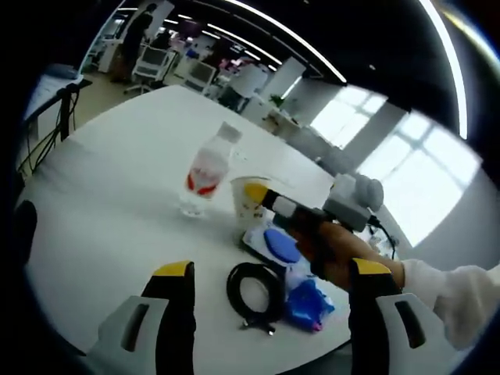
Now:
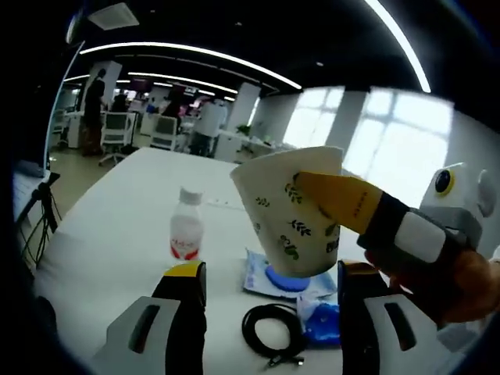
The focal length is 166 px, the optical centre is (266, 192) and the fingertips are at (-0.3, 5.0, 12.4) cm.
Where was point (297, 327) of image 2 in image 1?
[279, 295]
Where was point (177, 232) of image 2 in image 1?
[201, 163]
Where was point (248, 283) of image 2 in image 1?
[247, 237]
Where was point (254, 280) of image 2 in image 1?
[252, 237]
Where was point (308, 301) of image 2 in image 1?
[296, 274]
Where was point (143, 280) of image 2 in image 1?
[147, 207]
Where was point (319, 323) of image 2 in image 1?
[300, 298]
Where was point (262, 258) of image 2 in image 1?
[266, 219]
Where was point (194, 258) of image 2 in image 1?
[209, 195]
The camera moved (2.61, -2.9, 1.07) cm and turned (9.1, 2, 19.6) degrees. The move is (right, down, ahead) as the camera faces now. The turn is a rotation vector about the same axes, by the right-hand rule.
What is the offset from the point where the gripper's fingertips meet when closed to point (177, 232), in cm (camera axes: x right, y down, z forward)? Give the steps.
In image 1: (201, 163)
Lens distortion: too large to triangulate
Depth by eye ≈ 20.0 cm
Right of the camera ≈ -12.2 cm
Down from the camera ≈ 5.5 cm
Offset = (right, down, depth) − fingertips = (-12.2, 5.5, 20.0) − (-0.3, 5.0, 12.4) = (-11.9, 0.5, 7.6) cm
Between the fingers? no
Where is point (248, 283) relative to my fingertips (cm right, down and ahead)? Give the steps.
In image 1: (247, 237)
Lens distortion: too large to triangulate
Depth by eye ≈ 28.0 cm
Right of the camera ≈ -3.3 cm
Down from the camera ≈ 17.2 cm
Offset = (right, down, depth) − fingertips = (-3.3, 17.2, 28.0) − (-0.3, 5.0, 12.4) = (-3.0, 12.2, 15.6) cm
Between the fingers? no
